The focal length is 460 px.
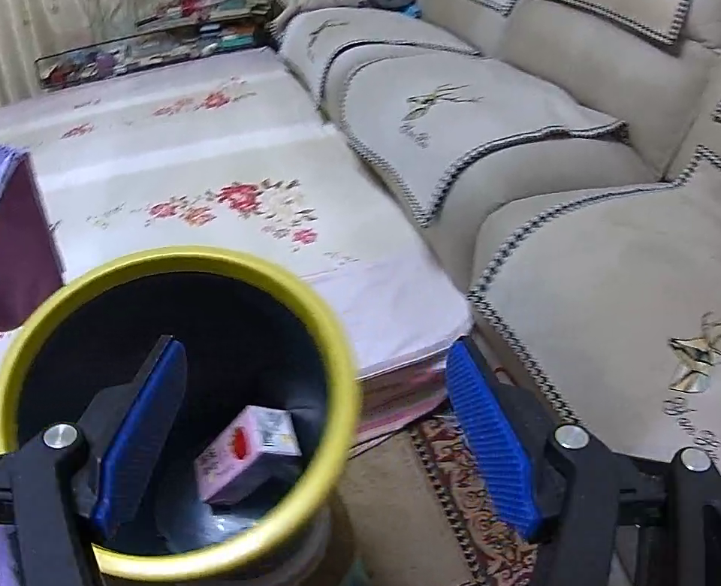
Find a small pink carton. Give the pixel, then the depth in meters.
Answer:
(248,448), 0.362 meters

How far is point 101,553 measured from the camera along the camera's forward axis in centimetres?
17.3

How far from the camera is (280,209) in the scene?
44.89 inches

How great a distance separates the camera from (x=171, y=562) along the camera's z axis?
17.5cm

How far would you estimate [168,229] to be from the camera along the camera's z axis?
3.503 ft

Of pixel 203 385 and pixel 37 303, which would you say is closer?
pixel 203 385

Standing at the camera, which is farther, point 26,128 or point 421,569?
point 26,128

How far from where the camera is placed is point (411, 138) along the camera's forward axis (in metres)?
0.949

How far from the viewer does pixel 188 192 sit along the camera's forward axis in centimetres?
118.8

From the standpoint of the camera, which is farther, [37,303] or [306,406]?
[37,303]

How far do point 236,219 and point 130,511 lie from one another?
1088 mm

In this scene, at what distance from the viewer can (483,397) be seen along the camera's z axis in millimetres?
96

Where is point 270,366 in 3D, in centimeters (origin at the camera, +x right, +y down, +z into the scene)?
(-7.1, 6.0, 36.6)

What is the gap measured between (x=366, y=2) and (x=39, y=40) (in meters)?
1.918

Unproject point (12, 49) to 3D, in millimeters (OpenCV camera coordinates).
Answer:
(-1984, -1333, 1807)

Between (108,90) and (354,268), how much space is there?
1.639m

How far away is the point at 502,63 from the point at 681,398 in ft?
3.720

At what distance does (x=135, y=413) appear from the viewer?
0.082 metres
